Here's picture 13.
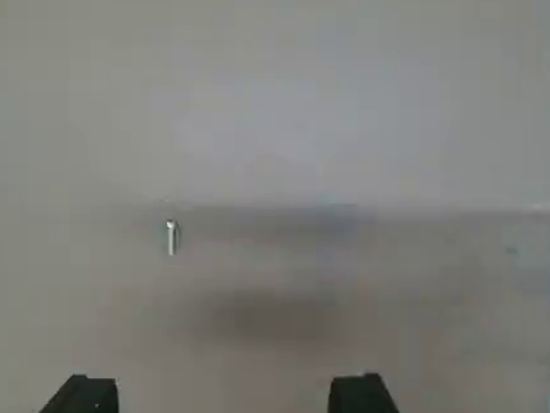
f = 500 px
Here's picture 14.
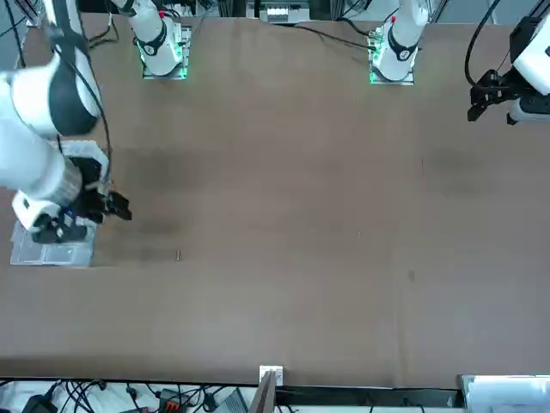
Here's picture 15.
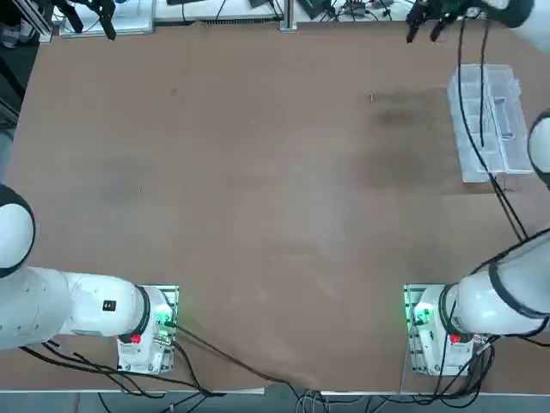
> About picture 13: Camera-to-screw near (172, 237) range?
about 0.41 meters
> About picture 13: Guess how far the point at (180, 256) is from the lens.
about 0.41 meters
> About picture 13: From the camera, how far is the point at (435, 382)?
about 0.42 meters
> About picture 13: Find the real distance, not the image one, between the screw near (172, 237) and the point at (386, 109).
about 0.20 meters
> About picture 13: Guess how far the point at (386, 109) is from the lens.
about 0.40 meters
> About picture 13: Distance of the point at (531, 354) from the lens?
about 0.42 meters
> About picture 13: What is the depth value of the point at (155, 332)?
about 0.42 meters
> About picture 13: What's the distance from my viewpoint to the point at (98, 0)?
about 0.40 meters
